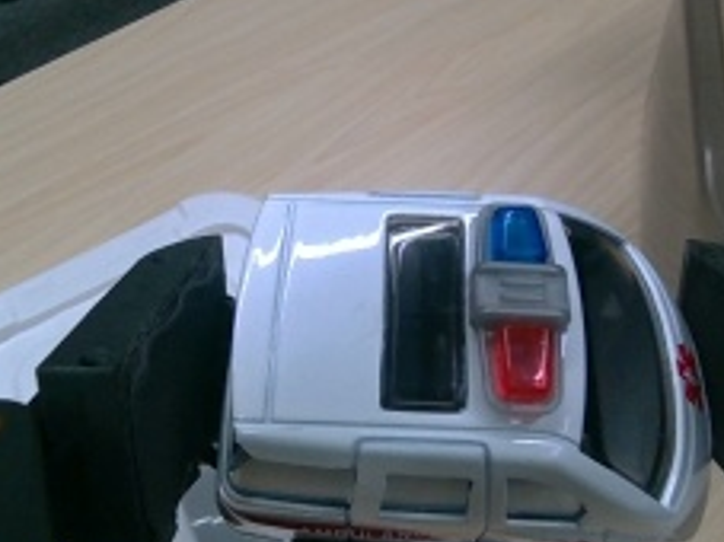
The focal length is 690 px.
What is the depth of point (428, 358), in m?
0.077
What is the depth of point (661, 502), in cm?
7.5
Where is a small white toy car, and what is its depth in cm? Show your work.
Pixel: (464, 416)
Edges: (232, 374), (701, 379)
Size in pixels = √((701 - 232)² + (379 - 374)²) = 469 px
Physical size ≈ 5.4 cm
Depth = focal length × physical size / size in pixels = 690 × 5.4 / 469 = 7.9 cm
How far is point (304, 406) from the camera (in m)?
0.075
